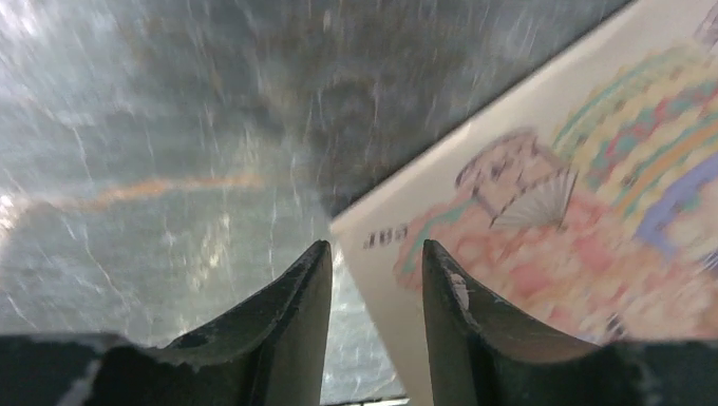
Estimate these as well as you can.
the surface at x=153, y=257 distance to camera	18.1 centimeters
the surface at x=75, y=239 depth value	16.4 centimeters
Euclidean the surface at x=92, y=248–the surface at x=153, y=257	2.1 centimeters
Euclidean the surface at x=93, y=178–the surface at x=94, y=56	4.2 centimeters
depth to the surface at x=94, y=56	12.9 centimeters
